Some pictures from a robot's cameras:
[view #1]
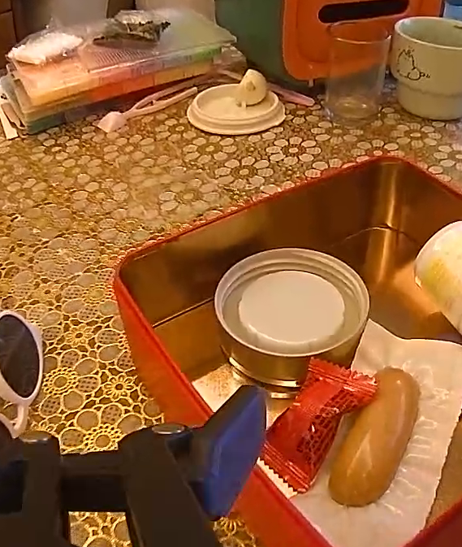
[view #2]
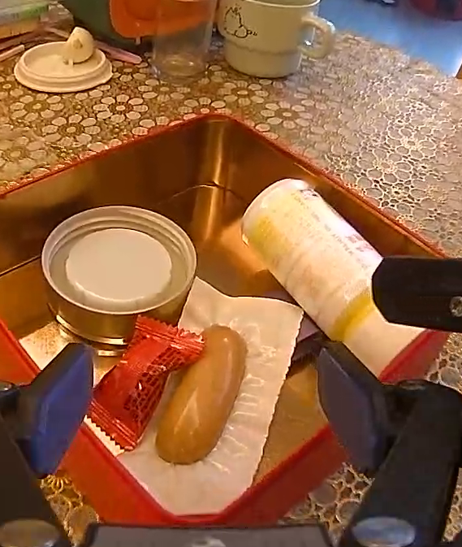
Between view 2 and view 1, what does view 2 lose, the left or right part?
left
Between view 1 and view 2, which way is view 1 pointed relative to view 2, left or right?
left
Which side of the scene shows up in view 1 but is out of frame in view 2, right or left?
left
